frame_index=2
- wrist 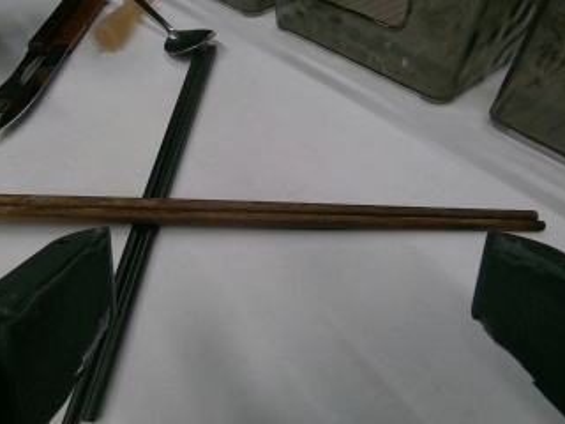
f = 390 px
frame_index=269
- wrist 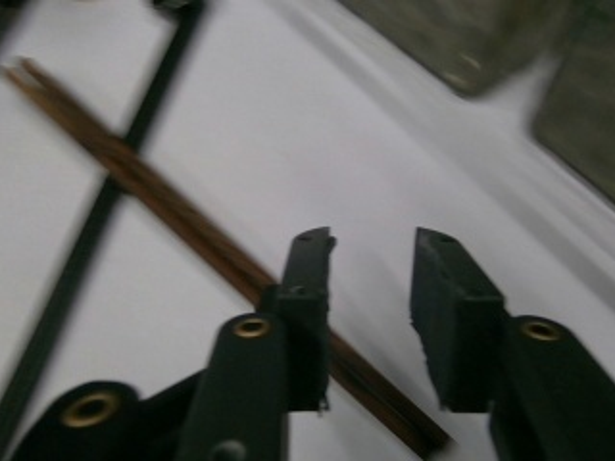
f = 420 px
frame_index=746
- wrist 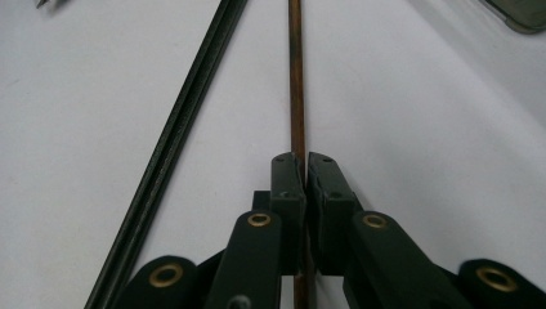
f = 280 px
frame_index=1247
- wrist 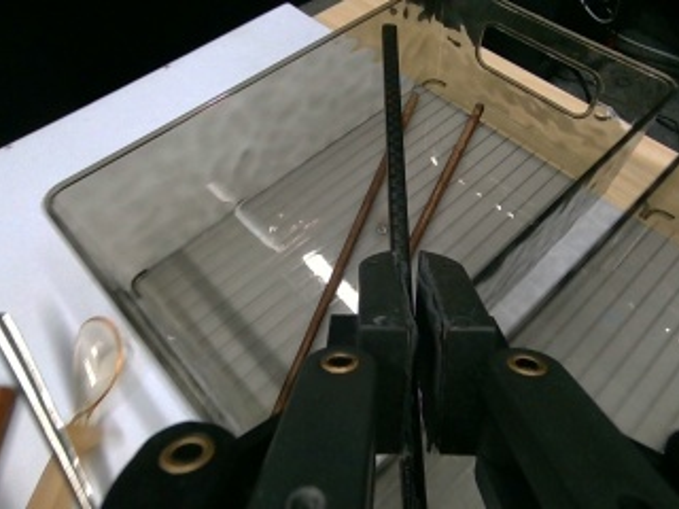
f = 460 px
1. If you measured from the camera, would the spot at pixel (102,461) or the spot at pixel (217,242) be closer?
The spot at pixel (102,461).
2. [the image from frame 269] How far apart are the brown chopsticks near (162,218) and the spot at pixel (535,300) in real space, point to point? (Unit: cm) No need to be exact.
14cm.
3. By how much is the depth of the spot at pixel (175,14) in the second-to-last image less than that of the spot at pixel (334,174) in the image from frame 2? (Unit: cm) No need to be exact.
3cm.
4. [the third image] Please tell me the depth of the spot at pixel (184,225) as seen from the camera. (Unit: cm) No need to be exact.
11cm.
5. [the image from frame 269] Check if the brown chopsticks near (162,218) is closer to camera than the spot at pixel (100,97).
Yes.
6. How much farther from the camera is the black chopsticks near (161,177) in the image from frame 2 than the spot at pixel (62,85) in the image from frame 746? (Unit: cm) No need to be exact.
4cm.
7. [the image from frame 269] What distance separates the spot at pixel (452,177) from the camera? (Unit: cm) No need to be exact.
16cm.
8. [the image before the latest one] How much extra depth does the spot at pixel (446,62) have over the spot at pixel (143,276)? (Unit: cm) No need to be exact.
8cm.
